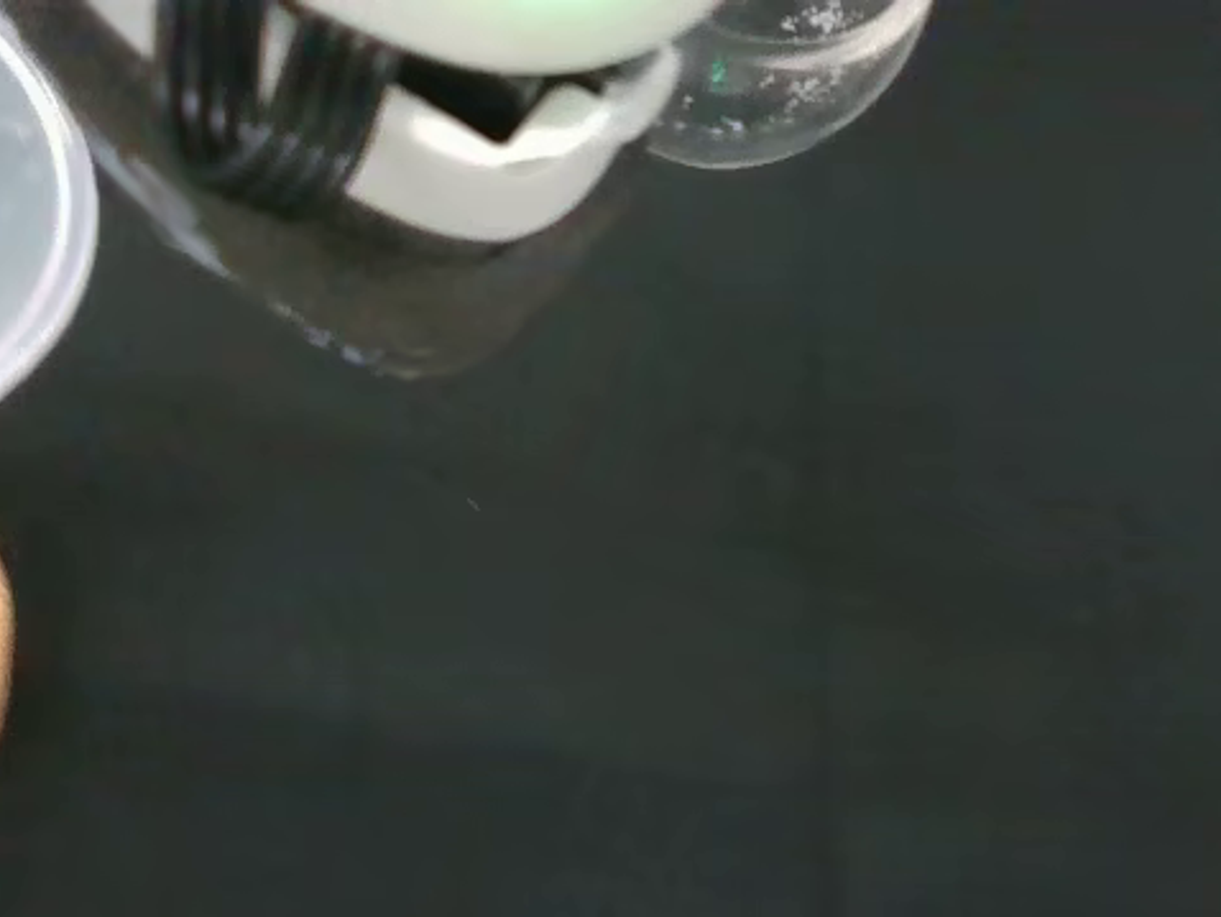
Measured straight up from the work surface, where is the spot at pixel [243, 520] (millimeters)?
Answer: 0 mm
